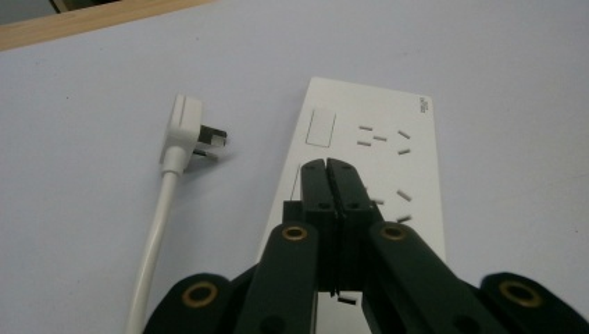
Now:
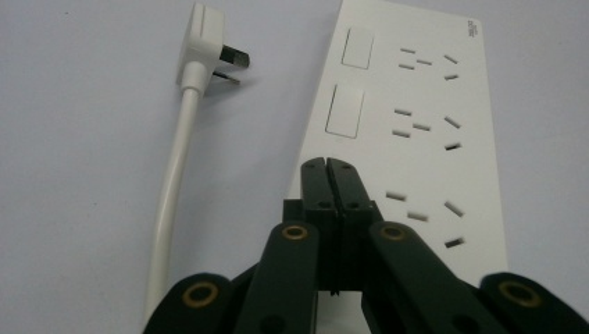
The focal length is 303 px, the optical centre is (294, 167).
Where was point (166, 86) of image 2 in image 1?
[150, 164]
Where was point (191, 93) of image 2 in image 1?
[170, 176]
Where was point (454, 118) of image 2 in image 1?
[406, 192]
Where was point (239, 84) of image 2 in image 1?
[217, 160]
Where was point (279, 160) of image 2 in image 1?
[251, 232]
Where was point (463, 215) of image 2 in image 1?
hidden
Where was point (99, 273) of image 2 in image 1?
out of view
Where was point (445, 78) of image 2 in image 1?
[398, 153]
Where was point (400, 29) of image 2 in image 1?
[359, 109]
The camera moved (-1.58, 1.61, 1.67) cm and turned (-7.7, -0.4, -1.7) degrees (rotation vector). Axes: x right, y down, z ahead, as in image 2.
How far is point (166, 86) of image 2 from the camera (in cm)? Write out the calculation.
In image 1: (150, 164)
Lens distortion: small
With the camera's turn undone = (150, 164) rotated by (7.7, 0.4, 1.7) degrees = (152, 119)
Disparity in y = 119 − 86 = 33 px
Pixels from centre = 119 − 167 = -48 px
Depth = (focal length × move down − pixels from centre × move ahead) / disparity = (303 × 1.61 − (-48) × 1.67) / 33 = (487.83 − (-80.16)) / 33 = 567.99 / 33 = 17.2 cm
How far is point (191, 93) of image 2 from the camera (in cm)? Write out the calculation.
In image 1: (170, 176)
Lens distortion: small
With the camera's turn undone = (170, 176) rotated by (7.7, 0.4, 1.7) degrees = (172, 132)
Disparity in y = 132 − 93 = 39 px
Pixels from centre = 132 − 167 = -35 px
Depth = (focal length × move down − pixels from centre × move ahead) / disparity = (303 × 1.61 − (-35) × 1.67) / 39 = (487.83 − (-58.45)) / 39 = 546.28 / 39 = 14.0 cm
